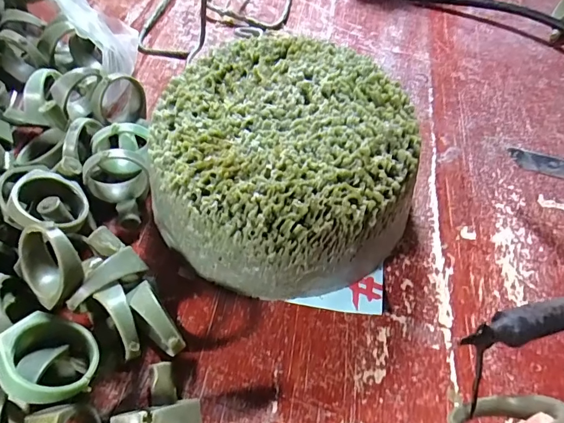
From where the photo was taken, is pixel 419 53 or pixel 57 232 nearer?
pixel 57 232

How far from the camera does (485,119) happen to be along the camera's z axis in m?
0.219

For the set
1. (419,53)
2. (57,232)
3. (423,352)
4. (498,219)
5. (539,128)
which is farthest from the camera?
(419,53)

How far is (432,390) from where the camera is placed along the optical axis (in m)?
0.147

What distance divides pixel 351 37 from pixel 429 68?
5.0cm

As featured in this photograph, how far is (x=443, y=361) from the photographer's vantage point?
0.153 meters

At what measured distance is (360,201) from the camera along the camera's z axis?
5.44 inches

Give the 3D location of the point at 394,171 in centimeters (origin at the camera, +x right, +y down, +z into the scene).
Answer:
(4.0, -1.4, 14.7)

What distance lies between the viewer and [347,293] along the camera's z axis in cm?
16.6

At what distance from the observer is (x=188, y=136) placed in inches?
5.98

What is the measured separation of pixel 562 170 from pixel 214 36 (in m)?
0.194

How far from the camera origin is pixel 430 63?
24.1cm

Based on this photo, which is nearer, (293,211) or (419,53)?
(293,211)

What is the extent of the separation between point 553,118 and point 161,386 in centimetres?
22.8

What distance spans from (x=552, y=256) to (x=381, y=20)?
17.0cm

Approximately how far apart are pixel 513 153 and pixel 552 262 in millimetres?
49

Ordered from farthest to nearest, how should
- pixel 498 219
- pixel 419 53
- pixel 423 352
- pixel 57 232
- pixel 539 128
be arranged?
pixel 419 53 > pixel 539 128 > pixel 498 219 > pixel 423 352 > pixel 57 232

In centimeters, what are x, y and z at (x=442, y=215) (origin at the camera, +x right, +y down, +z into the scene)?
(7.1, 0.2, 18.6)

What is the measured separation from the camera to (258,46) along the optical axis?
176 mm

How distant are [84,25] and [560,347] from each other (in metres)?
0.229

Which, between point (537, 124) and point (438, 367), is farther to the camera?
point (537, 124)

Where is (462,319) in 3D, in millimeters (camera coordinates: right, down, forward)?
(70, 42, 162)

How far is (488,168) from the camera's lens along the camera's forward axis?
20.2 centimetres
